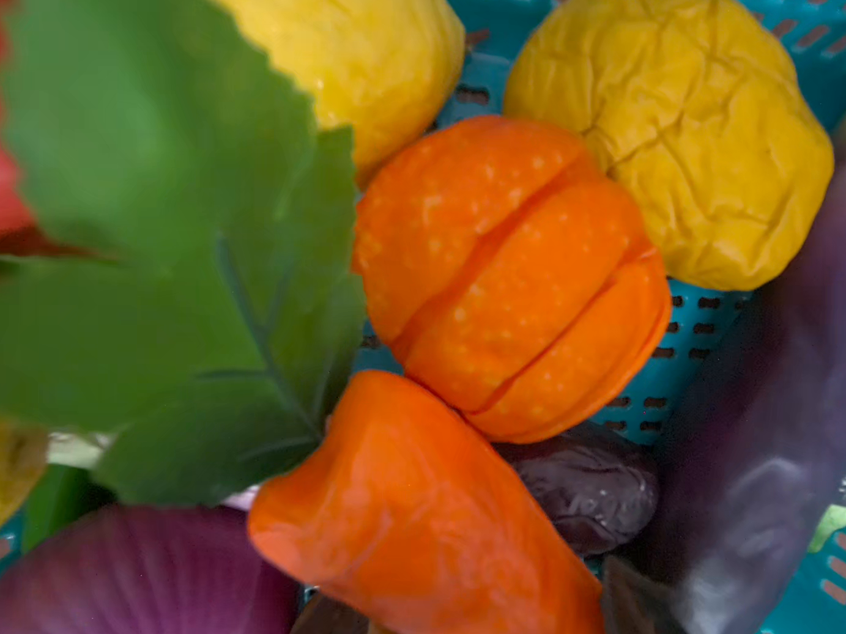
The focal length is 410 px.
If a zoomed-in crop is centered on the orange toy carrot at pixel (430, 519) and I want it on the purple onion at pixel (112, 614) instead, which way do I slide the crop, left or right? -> left
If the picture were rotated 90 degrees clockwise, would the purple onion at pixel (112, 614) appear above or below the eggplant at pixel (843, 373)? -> above
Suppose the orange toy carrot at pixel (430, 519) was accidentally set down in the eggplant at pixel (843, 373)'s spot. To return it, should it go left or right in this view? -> left
